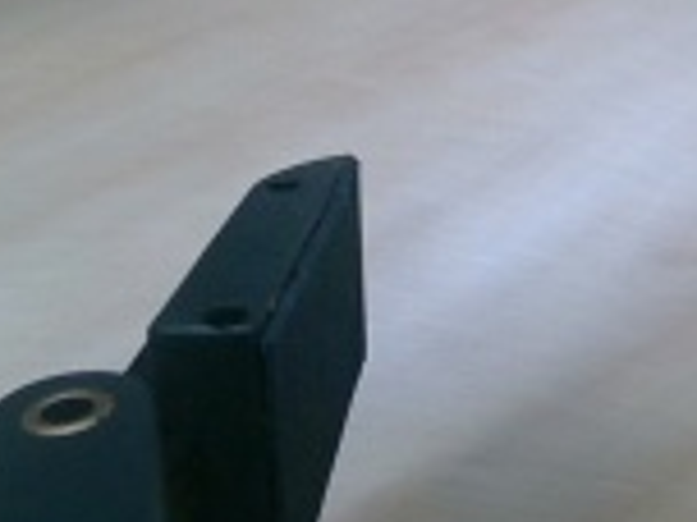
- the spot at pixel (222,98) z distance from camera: 160 mm
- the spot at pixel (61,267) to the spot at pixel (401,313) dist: 47 mm
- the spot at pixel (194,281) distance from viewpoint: 79 mm
